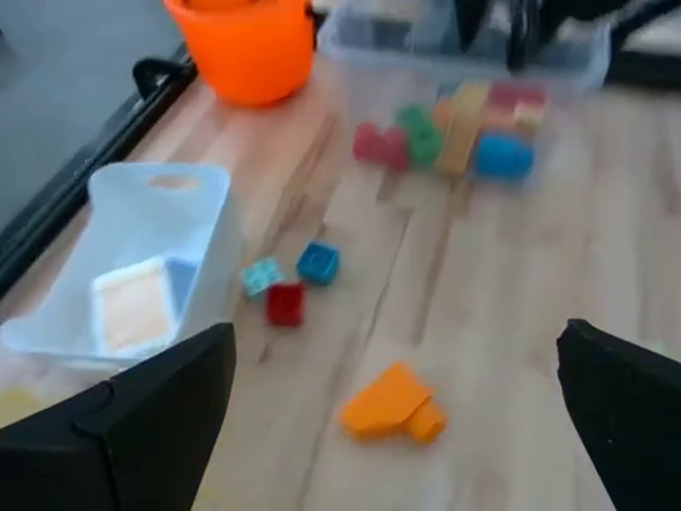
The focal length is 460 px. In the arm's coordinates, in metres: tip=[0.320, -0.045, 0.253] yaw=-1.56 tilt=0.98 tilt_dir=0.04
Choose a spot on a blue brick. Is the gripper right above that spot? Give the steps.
Blue brick: pixel (319, 261)
Where the gripper would land: (380, 509)
Error right in the image ≈ -0.051 m
Error up in the image ≈ 0.207 m
Image right, in the arm's axes = (cos(yaw), sin(yaw)) = (cos(-1.56), sin(-1.56)) = (0.011, -1.000)
Image up, in the arm's axes = (-sin(yaw), cos(yaw)) = (1.000, 0.011)
Move = error right * image right + error up * image up = -0.051 * (0.011, -1.000) + 0.207 * (1.000, 0.011) = (0.206, 0.053) m
Target = tip + move = (0.320, -0.045) + (0.206, 0.053) = (0.526, 0.008) m
Length of the move = sqrt(0.206^2 + 0.053^2) = 0.213 m
Lined up (within 0.02 m)? 0.213 >= 0.02, so no
